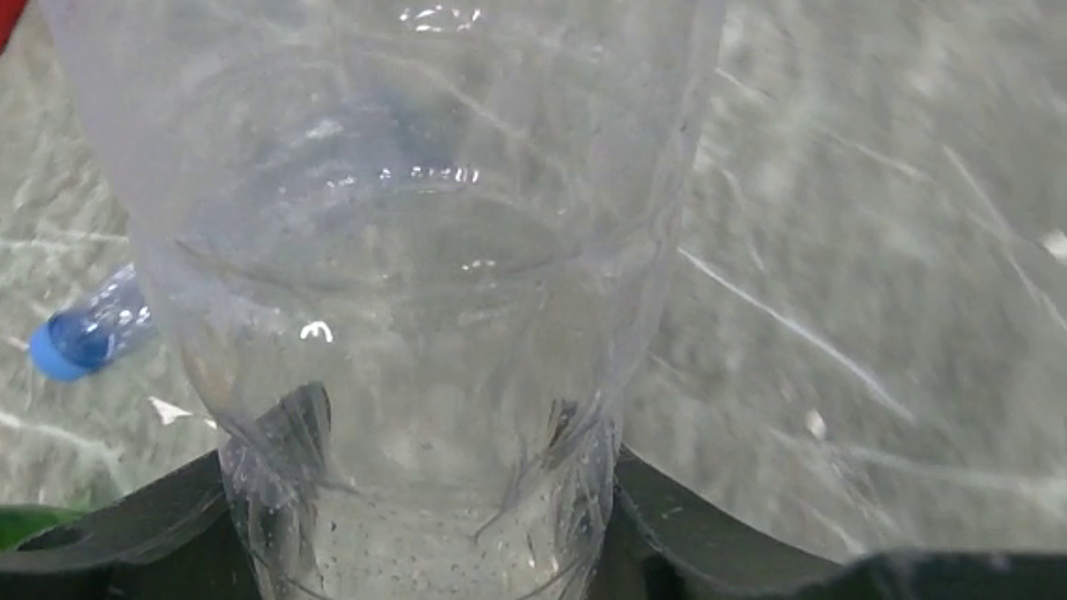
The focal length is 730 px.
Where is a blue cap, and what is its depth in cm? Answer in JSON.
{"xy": [51, 363], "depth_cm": 35.8}
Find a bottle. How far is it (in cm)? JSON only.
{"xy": [105, 326], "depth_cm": 36.4}
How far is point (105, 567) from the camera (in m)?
0.062
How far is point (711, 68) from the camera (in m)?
0.318
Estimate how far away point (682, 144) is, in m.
0.313
